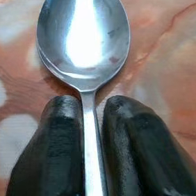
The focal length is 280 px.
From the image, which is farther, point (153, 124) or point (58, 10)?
point (58, 10)

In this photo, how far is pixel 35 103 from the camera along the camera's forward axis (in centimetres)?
11.0

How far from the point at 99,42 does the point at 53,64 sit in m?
0.023

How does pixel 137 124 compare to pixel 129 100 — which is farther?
pixel 129 100

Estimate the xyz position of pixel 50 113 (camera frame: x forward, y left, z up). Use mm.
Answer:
(88, 15, -5)

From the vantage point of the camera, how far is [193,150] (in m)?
0.105

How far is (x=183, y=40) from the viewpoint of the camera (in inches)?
5.48

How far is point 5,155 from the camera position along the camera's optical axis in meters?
0.095

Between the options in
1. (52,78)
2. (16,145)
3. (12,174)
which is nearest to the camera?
(12,174)

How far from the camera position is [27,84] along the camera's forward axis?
0.114 meters

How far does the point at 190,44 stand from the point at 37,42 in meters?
0.070

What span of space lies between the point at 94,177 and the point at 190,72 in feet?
0.217

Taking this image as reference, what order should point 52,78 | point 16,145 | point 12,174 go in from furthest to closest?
1. point 52,78
2. point 16,145
3. point 12,174

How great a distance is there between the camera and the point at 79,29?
13.1 cm

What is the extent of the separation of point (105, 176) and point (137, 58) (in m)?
0.060

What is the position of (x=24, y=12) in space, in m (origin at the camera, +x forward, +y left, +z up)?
(0.145, 0.038, 0.045)

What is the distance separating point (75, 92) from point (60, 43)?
0.024 meters

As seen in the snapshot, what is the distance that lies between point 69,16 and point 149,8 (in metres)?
0.044

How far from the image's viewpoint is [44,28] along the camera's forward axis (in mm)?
136

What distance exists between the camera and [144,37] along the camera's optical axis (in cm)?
13.7

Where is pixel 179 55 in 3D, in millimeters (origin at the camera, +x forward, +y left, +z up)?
(133, -35, 18)

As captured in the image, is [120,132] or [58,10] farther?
[58,10]

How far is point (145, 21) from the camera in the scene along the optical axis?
0.145 m
